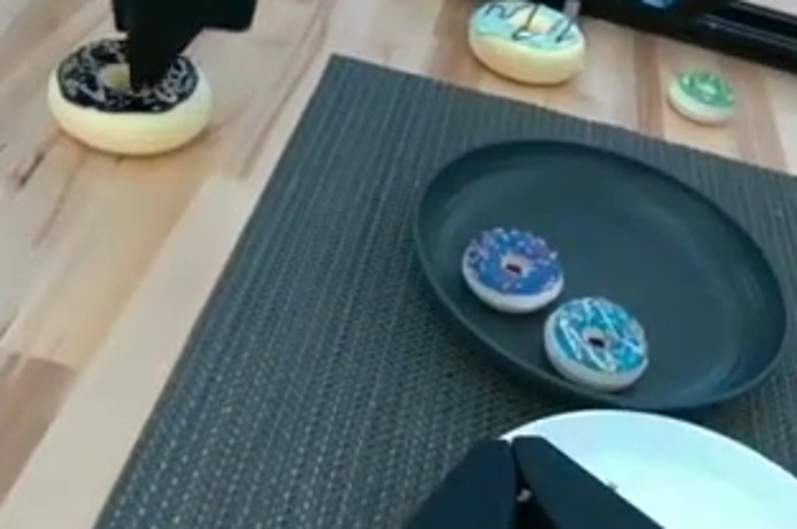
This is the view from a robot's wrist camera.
- Not the length, the width: how wide is the small blue-iced donut at <513, 263>? (Unit: centimeters)
= 4.9
- Looking at this photo, what's the depth of the small blue-iced donut at <513, 263>? (Unit: centimeters)
= 40.5
